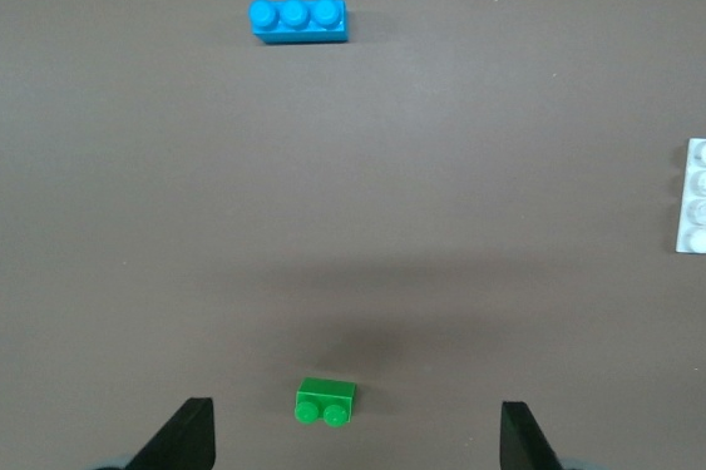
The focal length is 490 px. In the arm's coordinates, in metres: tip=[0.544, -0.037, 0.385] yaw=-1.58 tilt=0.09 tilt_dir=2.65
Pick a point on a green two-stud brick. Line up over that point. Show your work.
Green two-stud brick: pixel (326, 401)
Where the gripper would land: (395, 225)
Offset right in the image ≈ -0.078 m
Offset up in the image ≈ -0.191 m
Image right, in the arm's axes = (cos(yaw), sin(yaw)) = (cos(-1.58), sin(-1.58)) = (-0.009, -1.000)
Image up, in the arm's axes = (-sin(yaw), cos(yaw)) = (1.000, -0.009)
Move = offset right × image right + offset up × image up = -0.078 × (-0.009, -1.000) + (-0.191) × (1.000, -0.009) = (-0.190, 0.080) m
Target = tip + move = (0.544, -0.037) + (-0.190, 0.080) = (0.354, 0.043) m
Length of the move = √((-0.190)² + 0.080²) = 0.206 m
Lined up before moving (within 0.02 m)? 0.206 ≥ 0.02, so no
